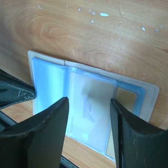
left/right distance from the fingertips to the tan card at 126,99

The horizontal offset in the image from the tool tip to the tan card at 126,99 is 3.8 centimeters to the right.

